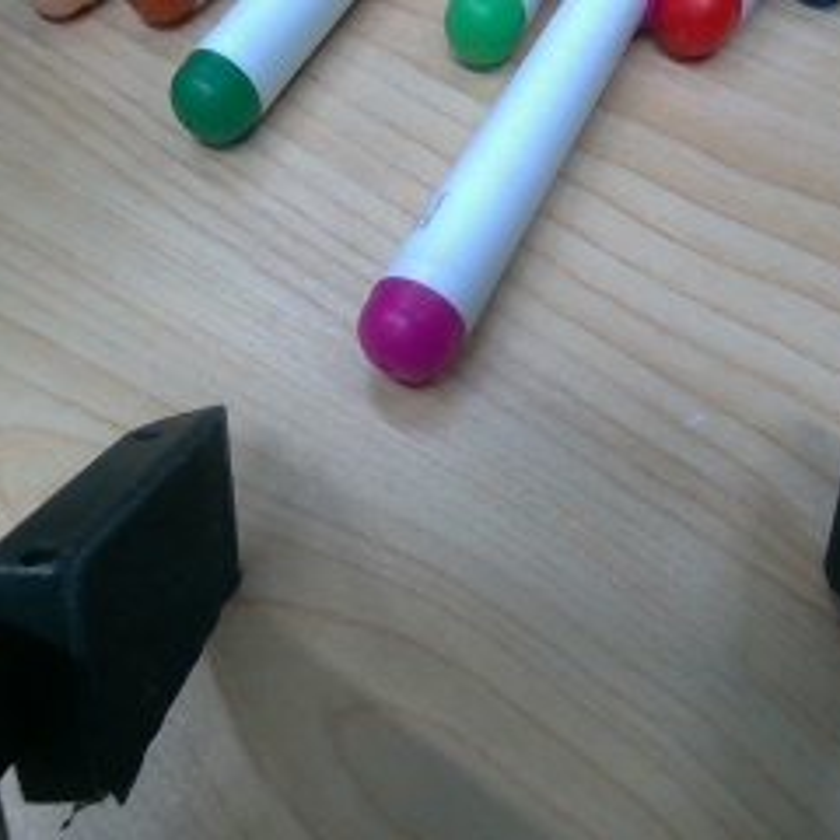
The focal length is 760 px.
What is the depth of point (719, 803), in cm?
9.0
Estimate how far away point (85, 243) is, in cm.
13.0
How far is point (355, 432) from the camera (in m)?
0.113
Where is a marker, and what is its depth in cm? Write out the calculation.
Pixel: (418, 316)
Endpoints: (462, 158), (542, 202)
Size in pixels = √((542 − 462)² + (202 − 158)²) = 91 px
Physical size ≈ 1.4 cm
Distance = focal length × physical size ÷ size in pixels = 760 × 1.4 ÷ 91 = 11.7 cm
